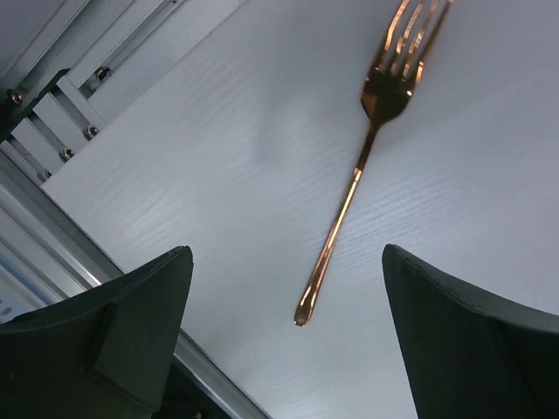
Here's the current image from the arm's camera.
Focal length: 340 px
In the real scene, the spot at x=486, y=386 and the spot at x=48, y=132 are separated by 275mm, point to point.
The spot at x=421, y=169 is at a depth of 182mm.
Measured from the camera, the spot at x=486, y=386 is 72mm away.
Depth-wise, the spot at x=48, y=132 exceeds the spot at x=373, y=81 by 65mm.
